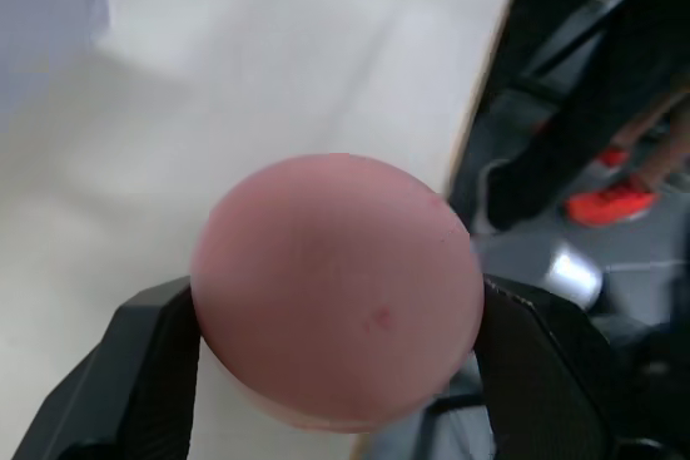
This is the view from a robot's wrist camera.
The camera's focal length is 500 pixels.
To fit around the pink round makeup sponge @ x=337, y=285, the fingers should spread 48mm.
